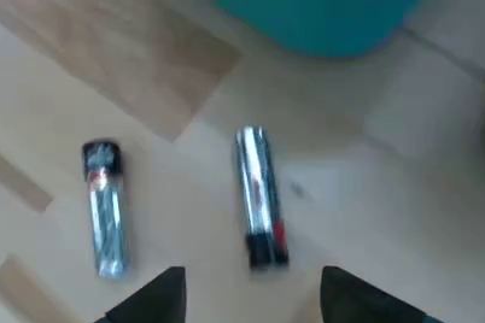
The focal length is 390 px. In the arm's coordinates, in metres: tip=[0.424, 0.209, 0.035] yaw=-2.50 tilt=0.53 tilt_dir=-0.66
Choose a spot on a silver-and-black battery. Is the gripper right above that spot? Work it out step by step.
Silver-and-black battery: pixel (264, 235)
Spot straight below the gripper: (256, 283)
Error right in the image: about 0.003 m
Error up in the image: about 0.016 m
Image right, in the arm's axes = (cos(yaw), sin(yaw)) = (cos(-2.50), sin(-2.50)) = (-0.801, -0.598)
Image up, in the arm's axes = (-sin(yaw), cos(yaw)) = (0.598, -0.801)
Move = error right * image right + error up * image up = 0.003 * (-0.801, -0.598) + 0.016 * (0.598, -0.801) = (0.007, -0.015) m
Target = tip + move = (0.424, 0.209) + (0.007, -0.015) = (0.431, 0.194) m
Distance to move = sqrt(0.007^2 + (-0.015)^2) = 0.017 m
Lined up (within 0.02 m)? 0.017 < 0.02, so yes
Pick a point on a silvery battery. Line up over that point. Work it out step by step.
Silvery battery: pixel (101, 153)
Spot straight below the gripper: (256, 283)
Error right in the image: about -0.056 m
Error up in the image: about 0.047 m
Image right, in the arm's axes = (cos(yaw), sin(yaw)) = (cos(-2.50), sin(-2.50)) = (-0.801, -0.598)
Image up, in the arm's axes = (-sin(yaw), cos(yaw)) = (0.598, -0.801)
Move = error right * image right + error up * image up = -0.056 * (-0.801, -0.598) + 0.047 * (0.598, -0.801) = (0.073, -0.004) m
Target = tip + move = (0.424, 0.209) + (0.073, -0.004) = (0.497, 0.205) m
Distance to move = sqrt(0.073^2 + (-0.004)^2) = 0.073 m
Already lined up (within 0.02 m)? 0.073 >= 0.02, so no
